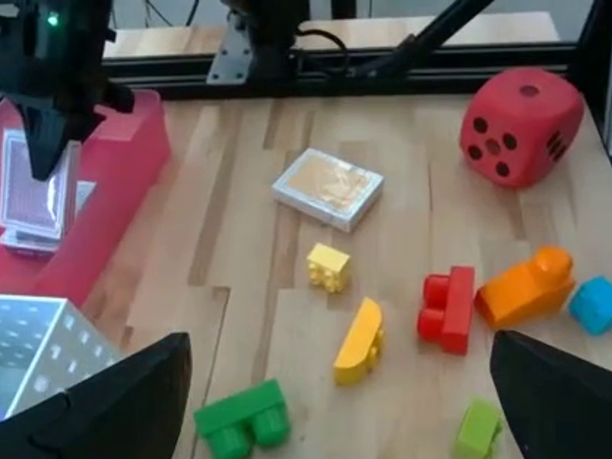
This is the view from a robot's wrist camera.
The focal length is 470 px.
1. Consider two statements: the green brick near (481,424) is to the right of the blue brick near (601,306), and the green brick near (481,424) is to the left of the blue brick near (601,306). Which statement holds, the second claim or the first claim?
The second claim
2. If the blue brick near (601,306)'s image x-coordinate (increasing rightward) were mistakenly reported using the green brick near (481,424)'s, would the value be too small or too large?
Too small
